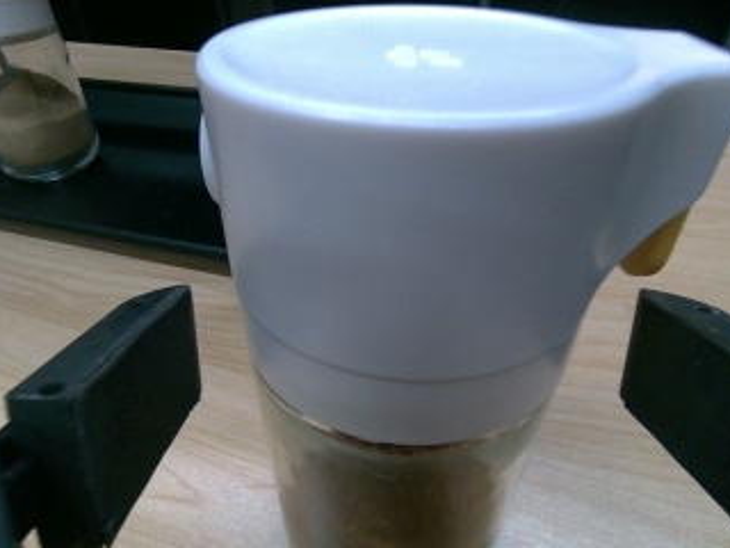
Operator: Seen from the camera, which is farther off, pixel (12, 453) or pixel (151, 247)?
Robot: pixel (151, 247)
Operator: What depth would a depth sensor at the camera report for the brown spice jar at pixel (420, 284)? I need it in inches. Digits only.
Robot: 2.2
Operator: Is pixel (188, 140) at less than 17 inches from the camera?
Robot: yep
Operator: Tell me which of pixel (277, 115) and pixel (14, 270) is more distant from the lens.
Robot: pixel (14, 270)
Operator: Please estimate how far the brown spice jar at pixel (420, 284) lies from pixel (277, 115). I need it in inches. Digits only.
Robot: 0.9
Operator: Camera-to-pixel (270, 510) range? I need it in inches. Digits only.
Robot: 5.8
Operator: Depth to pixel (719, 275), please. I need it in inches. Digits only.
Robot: 9.3
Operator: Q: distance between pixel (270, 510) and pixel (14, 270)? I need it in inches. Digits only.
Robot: 7.4
